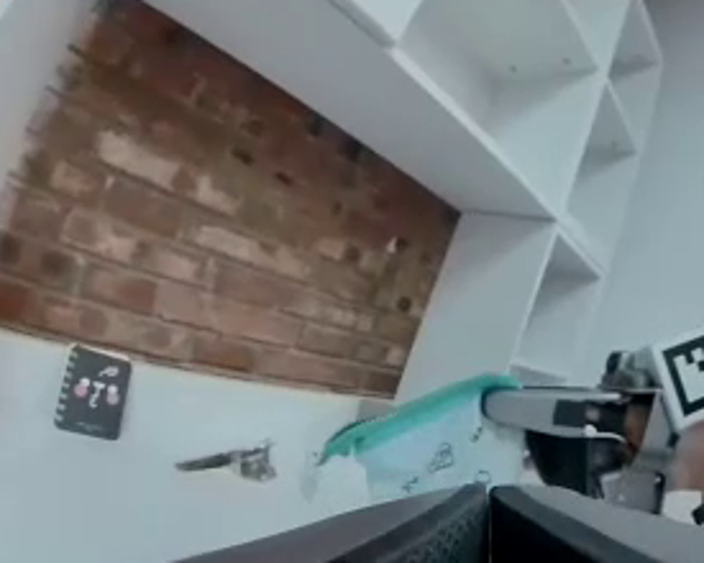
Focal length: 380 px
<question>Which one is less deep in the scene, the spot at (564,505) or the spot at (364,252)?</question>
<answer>The spot at (564,505)</answer>
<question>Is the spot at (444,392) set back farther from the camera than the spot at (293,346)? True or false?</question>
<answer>False</answer>
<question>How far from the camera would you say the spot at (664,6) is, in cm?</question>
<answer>About 92.2 cm</answer>
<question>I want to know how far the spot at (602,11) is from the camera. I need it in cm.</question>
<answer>About 61.9 cm</answer>
